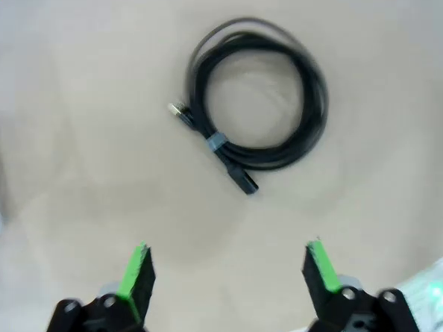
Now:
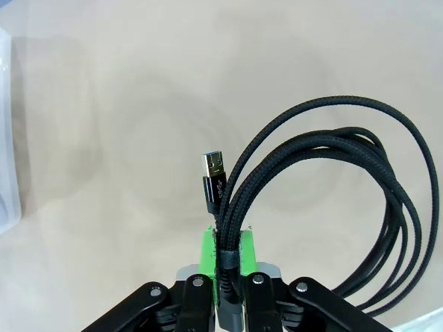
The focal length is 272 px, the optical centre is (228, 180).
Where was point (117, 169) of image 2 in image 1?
[90, 149]
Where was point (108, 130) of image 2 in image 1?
[75, 110]
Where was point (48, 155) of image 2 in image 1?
[20, 152]
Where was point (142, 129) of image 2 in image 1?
[110, 101]
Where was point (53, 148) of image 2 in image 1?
[24, 144]
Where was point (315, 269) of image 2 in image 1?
[325, 219]
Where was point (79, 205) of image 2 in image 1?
[58, 197]
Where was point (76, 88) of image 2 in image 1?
[40, 78]
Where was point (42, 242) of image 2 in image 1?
[28, 248]
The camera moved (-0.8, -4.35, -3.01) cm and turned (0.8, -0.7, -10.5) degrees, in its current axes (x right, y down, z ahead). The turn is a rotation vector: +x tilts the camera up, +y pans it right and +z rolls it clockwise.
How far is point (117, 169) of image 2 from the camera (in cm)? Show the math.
In image 1: (90, 149)
Lens distortion: too large to triangulate
Estimated depth ≈ 29.4 cm
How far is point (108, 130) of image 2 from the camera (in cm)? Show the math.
In image 1: (75, 110)
Lens distortion: too large to triangulate
Estimated depth ≈ 29.0 cm
